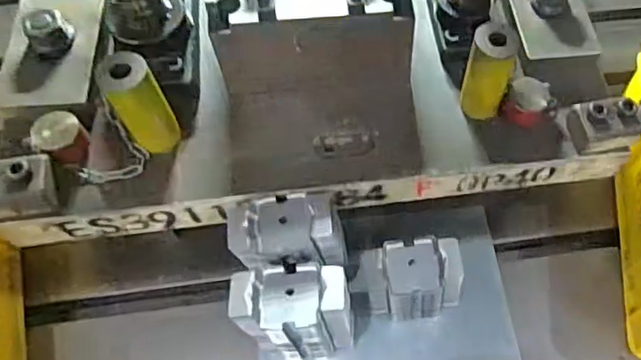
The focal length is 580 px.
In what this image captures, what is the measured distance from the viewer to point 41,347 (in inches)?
24.66

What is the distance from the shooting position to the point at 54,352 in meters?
0.616

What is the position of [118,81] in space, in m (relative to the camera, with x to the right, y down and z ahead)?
(-0.157, -0.078, 0.499)

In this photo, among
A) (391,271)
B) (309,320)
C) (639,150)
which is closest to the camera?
(309,320)

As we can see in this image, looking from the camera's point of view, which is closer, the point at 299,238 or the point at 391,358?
the point at 299,238

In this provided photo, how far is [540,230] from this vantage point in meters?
0.642

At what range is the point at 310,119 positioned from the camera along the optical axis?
568mm

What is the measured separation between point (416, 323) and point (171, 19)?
387 mm

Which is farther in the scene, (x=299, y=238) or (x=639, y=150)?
(x=639, y=150)

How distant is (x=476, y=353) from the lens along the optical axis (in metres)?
0.582

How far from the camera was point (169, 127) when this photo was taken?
0.555m

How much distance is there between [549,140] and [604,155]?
5.5cm

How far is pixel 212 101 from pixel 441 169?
0.765 ft

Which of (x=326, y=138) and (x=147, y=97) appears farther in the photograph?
(x=326, y=138)

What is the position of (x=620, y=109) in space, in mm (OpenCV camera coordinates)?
(282, -66, 511)

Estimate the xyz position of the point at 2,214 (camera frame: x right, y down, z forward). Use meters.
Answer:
(-0.256, 0.029, 0.525)

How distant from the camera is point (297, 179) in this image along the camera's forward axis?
0.553m

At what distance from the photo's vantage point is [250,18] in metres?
0.514

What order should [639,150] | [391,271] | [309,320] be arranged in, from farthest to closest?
[639,150]
[391,271]
[309,320]

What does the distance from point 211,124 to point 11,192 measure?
0.561 ft

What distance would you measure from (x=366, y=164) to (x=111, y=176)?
229mm

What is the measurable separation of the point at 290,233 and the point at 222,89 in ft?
0.567

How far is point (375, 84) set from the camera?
0.562m
